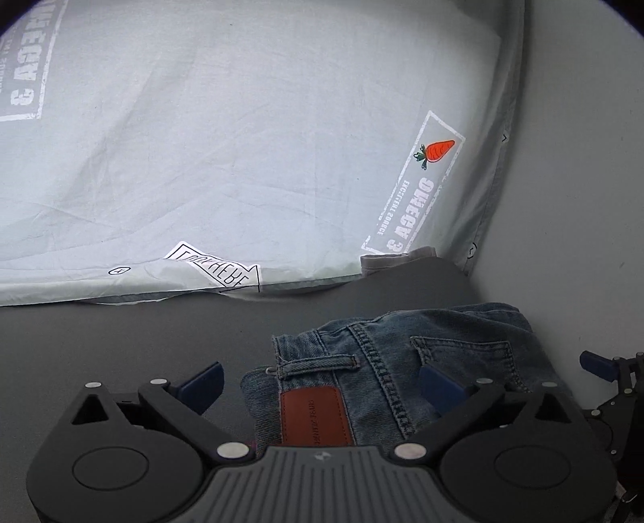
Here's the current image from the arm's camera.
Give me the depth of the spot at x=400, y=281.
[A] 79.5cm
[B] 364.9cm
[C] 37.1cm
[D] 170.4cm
C
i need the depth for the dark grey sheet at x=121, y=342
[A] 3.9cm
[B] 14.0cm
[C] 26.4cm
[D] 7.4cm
C
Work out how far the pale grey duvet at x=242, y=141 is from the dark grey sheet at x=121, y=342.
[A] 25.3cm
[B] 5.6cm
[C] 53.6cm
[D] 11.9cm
A
